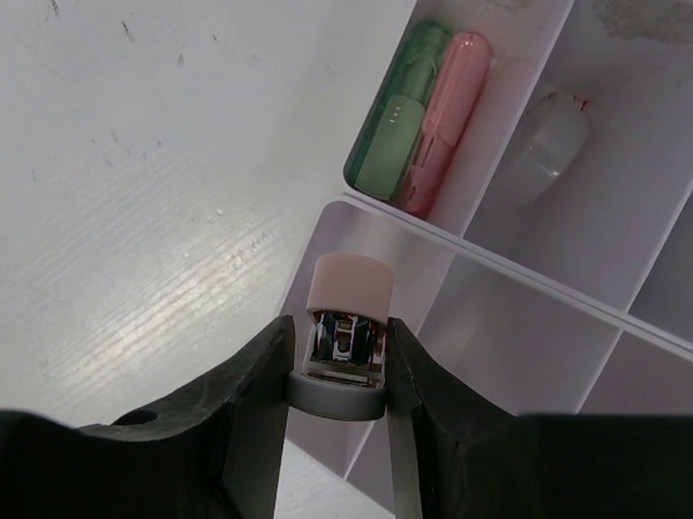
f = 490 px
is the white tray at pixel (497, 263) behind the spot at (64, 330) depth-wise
no
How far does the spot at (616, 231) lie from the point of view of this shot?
Estimated at 16.1 cm.
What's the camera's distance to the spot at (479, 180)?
It's about 16.6 cm away.
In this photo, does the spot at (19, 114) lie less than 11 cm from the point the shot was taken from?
no
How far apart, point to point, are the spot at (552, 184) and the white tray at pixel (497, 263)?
Best guess: 8.2 cm.
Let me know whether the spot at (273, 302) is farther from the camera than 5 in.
yes
